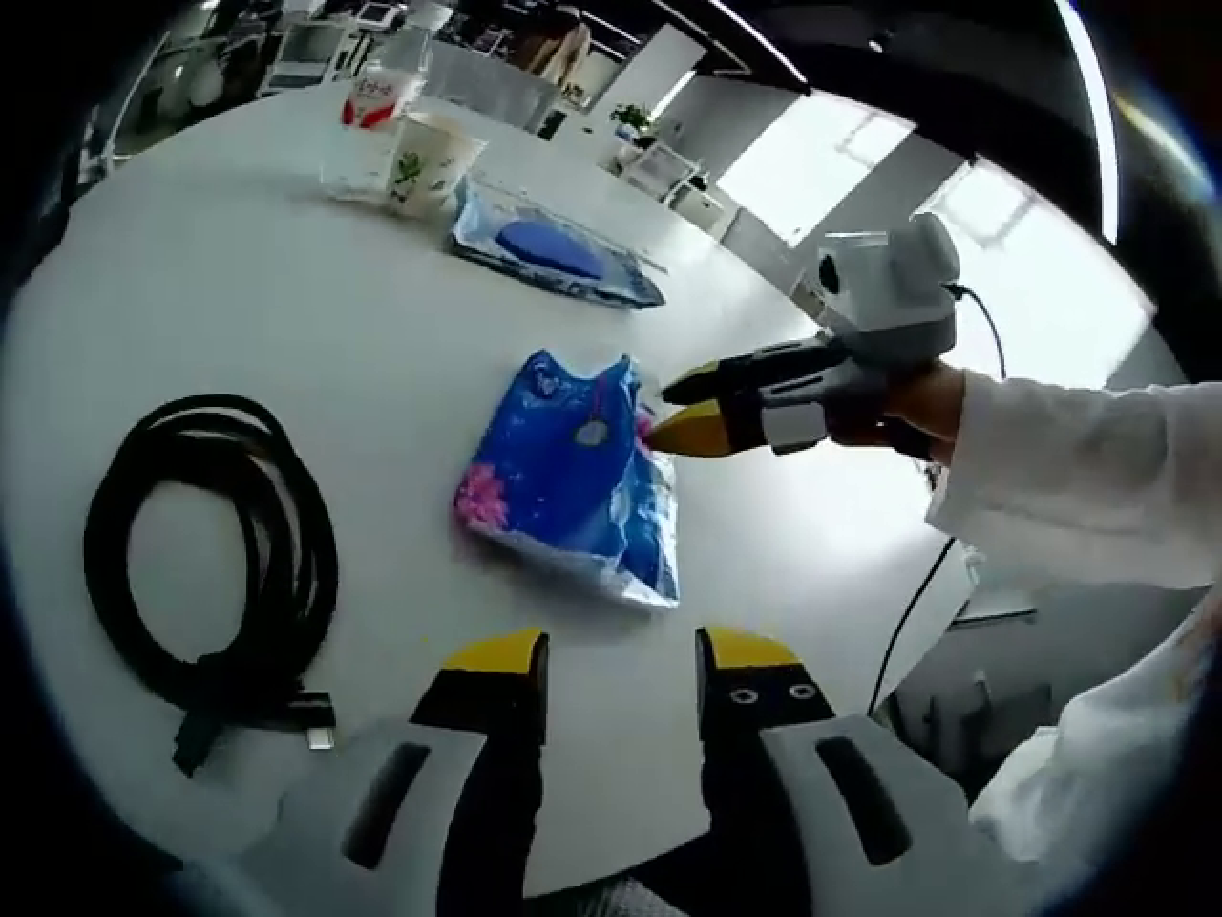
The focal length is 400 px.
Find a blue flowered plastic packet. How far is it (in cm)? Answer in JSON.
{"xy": [562, 486], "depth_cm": 18.0}
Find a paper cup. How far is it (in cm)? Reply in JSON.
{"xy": [434, 153], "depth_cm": 20.9}
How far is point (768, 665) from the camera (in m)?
0.089
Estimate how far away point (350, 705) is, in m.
0.086
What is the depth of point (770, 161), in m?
3.118
